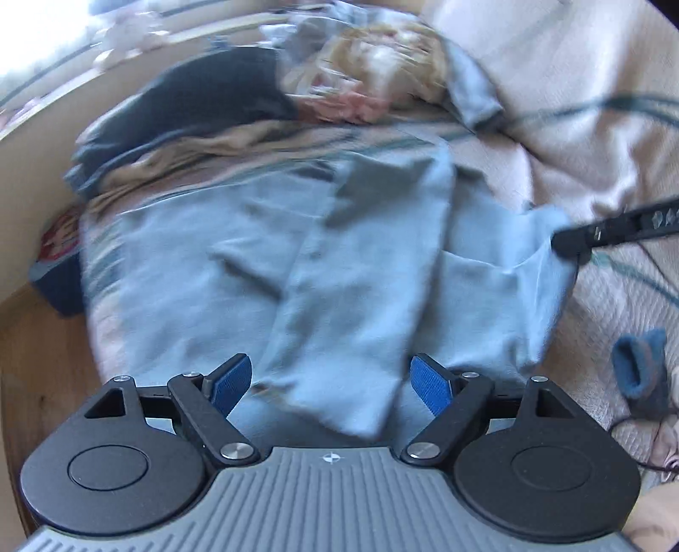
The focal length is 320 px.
the spot at (x=377, y=99) distance from lens = 40 centimeters
the spot at (x=541, y=342) distance from lens = 17 centimeters
the spot at (x=494, y=165) distance from lens = 34 centimeters
the spot at (x=464, y=69) distance from lens = 35 centimeters
the spot at (x=129, y=112) distance from lens = 31 centimeters
